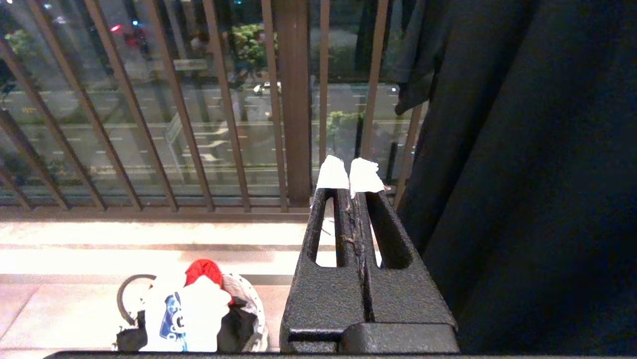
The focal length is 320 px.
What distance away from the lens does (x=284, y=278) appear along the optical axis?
111.4cm

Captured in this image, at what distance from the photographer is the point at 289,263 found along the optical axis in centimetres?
112.6
